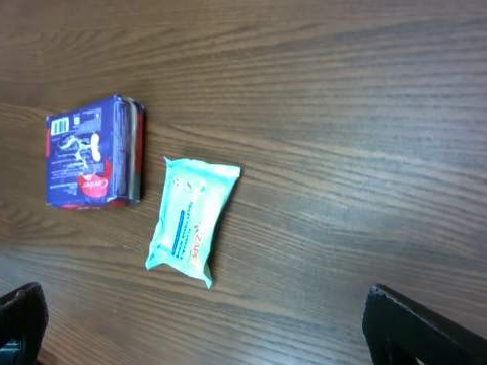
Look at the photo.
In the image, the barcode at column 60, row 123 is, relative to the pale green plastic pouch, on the left.
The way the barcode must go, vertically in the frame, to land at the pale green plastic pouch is down.
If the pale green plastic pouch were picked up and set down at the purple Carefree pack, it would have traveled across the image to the left.
